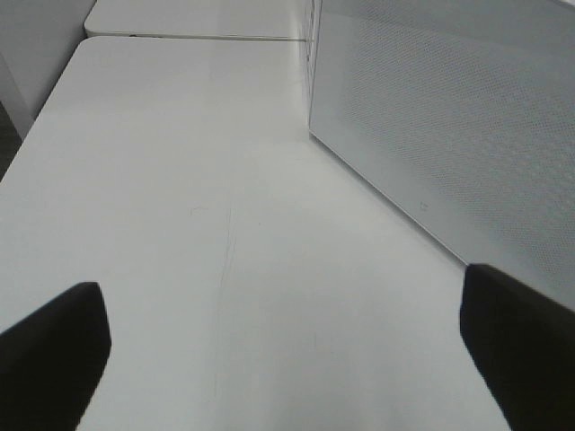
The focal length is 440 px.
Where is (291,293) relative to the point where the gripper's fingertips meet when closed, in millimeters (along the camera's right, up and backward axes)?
(5, -57, -281)

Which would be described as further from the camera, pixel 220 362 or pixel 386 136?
pixel 386 136

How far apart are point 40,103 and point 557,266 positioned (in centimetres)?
60.9

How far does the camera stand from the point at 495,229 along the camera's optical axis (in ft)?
1.224

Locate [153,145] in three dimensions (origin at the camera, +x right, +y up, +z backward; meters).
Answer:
(-0.158, 0.061, -0.531)

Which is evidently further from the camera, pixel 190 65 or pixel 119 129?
pixel 190 65

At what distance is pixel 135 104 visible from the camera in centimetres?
58.3

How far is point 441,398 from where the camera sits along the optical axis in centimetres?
34.5

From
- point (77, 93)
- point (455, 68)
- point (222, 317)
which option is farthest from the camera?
point (77, 93)

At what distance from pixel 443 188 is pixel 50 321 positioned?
36.4cm

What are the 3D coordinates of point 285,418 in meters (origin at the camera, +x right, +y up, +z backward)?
(0.000, -0.166, -0.332)

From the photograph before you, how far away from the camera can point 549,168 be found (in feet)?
1.018

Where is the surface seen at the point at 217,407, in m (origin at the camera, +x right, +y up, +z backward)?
(-0.051, -0.159, -0.336)

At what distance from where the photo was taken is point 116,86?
0.608 meters

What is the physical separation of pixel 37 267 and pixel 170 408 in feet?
0.616

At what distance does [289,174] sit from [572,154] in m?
0.279

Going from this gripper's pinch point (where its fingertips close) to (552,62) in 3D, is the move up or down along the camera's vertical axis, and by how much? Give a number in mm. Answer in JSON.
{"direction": "up", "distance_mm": 115}

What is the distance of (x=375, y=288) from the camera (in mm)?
408

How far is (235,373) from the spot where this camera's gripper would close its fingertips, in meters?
0.259

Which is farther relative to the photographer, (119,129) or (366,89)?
(119,129)

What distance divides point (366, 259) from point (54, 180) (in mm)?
344

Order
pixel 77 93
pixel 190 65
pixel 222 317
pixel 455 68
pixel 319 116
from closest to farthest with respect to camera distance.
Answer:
pixel 455 68 < pixel 222 317 < pixel 319 116 < pixel 77 93 < pixel 190 65

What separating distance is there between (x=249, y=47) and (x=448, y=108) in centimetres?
41.0

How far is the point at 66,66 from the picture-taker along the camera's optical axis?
657 mm

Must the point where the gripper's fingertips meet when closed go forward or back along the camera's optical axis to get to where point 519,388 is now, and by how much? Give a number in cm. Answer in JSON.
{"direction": "back", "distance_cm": 2.3}

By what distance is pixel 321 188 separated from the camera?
0.491m

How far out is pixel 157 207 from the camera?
18.34 inches
